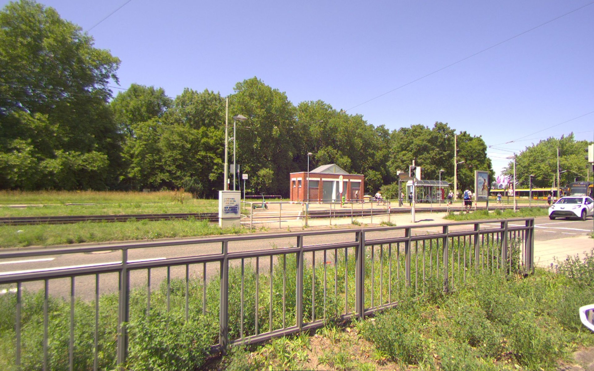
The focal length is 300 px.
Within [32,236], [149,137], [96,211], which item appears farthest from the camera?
[149,137]

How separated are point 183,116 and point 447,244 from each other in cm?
5928

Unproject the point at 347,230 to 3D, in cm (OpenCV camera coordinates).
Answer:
(204, 170, 1274)

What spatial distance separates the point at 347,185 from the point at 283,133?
101 feet

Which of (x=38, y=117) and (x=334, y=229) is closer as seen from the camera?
(x=334, y=229)

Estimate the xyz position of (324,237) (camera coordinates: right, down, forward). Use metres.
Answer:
(0.83, 1.61, 10.17)

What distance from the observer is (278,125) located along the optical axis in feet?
189

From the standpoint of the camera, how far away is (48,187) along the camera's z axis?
115ft

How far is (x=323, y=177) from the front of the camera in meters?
33.9

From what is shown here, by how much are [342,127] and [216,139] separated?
30.7 metres

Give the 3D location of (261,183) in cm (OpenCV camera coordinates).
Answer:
(-676, -77, 5507)

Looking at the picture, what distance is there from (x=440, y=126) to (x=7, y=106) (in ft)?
222

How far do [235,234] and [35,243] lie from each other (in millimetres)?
5502

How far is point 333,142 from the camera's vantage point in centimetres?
7357

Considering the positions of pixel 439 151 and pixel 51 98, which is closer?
pixel 51 98

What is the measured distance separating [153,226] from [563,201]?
23914mm

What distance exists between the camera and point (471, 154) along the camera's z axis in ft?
214

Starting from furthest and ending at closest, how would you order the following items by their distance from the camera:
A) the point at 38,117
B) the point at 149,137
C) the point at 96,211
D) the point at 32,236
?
the point at 149,137, the point at 38,117, the point at 96,211, the point at 32,236

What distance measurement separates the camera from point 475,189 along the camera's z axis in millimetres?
20045

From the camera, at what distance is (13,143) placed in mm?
31757

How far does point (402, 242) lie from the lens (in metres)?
9.22

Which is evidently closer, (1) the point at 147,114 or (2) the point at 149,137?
(2) the point at 149,137

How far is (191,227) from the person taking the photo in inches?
423
